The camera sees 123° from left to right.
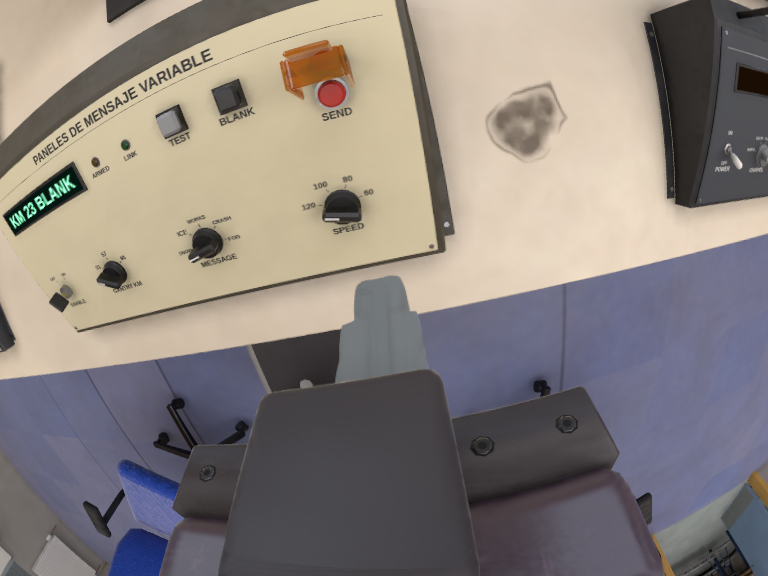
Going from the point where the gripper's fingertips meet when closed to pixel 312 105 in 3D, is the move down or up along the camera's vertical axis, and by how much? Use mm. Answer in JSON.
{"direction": "up", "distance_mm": 169}

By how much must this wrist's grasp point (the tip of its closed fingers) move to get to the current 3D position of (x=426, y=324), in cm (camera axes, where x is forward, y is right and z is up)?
(116.6, 15.8, -12.9)

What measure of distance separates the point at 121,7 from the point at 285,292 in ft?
1.65

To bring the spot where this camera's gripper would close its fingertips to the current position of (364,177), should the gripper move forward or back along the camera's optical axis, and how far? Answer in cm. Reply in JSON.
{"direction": "forward", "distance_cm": 17.9}

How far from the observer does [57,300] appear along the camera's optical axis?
368 mm

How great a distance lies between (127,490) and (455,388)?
4.829ft

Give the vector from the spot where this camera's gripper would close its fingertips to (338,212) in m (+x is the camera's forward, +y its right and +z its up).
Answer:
(0.176, -0.044, 0.079)

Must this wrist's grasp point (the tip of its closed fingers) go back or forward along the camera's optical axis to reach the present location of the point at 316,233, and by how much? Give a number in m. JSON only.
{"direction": "forward", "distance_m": 0.218}

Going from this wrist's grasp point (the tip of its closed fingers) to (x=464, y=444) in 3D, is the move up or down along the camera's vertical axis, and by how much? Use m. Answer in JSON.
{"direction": "down", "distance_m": 0.023}

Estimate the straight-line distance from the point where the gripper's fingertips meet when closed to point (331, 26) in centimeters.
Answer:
24.2

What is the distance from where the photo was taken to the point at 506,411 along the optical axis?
0.07 meters

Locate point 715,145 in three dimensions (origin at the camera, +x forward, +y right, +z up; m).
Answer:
(0.307, 0.447, 0.192)

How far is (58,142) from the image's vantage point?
0.845 ft

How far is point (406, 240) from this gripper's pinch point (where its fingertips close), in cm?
24.1

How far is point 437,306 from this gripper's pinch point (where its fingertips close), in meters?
0.32

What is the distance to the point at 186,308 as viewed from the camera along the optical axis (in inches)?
18.76

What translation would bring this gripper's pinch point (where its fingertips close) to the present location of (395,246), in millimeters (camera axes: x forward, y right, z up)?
(236, 12, 53)

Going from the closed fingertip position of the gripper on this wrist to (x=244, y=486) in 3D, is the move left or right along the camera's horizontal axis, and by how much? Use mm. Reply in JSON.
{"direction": "left", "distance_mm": 19}

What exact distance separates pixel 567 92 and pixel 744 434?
354.4 cm

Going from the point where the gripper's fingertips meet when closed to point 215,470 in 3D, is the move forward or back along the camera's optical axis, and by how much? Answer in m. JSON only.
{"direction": "back", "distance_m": 0.090}
